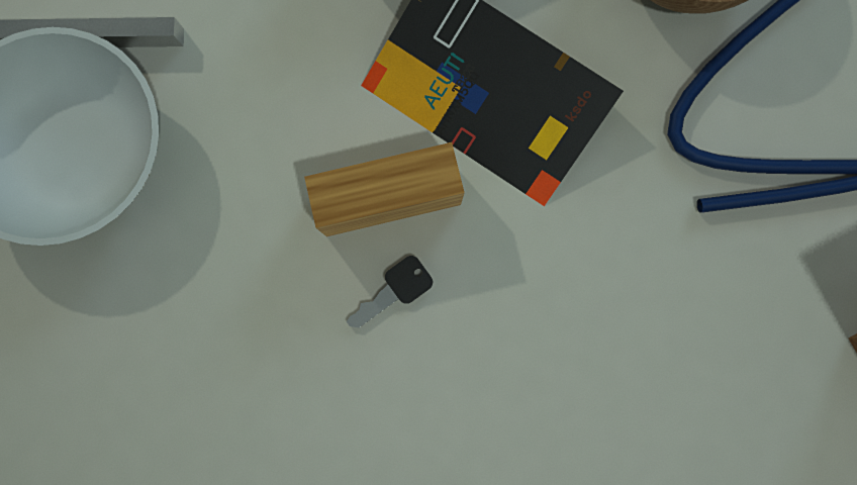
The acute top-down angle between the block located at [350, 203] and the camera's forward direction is 75°.
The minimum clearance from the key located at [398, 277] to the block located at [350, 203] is 2 centimeters.
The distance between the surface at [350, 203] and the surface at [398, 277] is 5 centimeters.
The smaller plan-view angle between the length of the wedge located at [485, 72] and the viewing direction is 58°.
